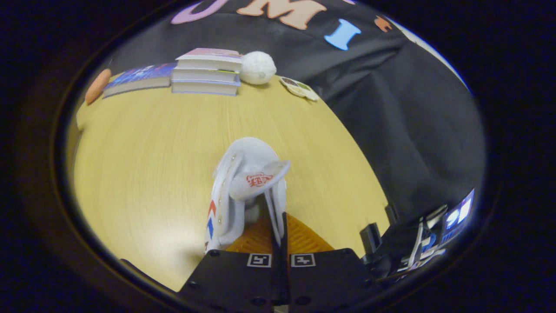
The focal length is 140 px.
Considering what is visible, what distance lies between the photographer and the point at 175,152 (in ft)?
0.51

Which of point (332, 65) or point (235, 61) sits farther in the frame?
point (332, 65)

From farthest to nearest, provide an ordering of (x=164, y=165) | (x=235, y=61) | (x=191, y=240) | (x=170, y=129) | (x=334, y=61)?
1. (x=334, y=61)
2. (x=235, y=61)
3. (x=170, y=129)
4. (x=164, y=165)
5. (x=191, y=240)

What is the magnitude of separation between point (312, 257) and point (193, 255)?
11.9 cm

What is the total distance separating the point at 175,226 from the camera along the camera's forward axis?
10.3cm

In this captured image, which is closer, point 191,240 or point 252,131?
point 191,240

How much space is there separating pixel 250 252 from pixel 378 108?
0.92 metres

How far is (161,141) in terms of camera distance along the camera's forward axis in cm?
15.1

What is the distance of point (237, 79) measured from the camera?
281 mm

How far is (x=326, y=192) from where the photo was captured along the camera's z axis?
0.739ft

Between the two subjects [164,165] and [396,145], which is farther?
[396,145]

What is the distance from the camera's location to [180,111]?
20.0cm

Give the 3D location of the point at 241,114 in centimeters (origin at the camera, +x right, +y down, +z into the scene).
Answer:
(-7.9, -10.6, 25.9)

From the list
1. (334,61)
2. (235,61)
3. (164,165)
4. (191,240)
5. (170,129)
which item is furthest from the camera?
(334,61)

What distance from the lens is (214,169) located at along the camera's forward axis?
0.17 meters

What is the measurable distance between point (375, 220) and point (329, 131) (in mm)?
292

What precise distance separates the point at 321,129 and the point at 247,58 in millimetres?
301

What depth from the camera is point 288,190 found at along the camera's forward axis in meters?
0.20

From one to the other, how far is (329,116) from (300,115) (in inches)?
6.18

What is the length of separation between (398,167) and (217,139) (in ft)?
2.77

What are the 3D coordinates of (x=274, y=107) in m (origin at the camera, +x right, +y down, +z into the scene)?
(-0.017, -0.154, 0.330)

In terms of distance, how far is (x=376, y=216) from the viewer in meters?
0.25

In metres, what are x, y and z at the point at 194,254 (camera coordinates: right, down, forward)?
(-0.088, 0.108, 0.093)
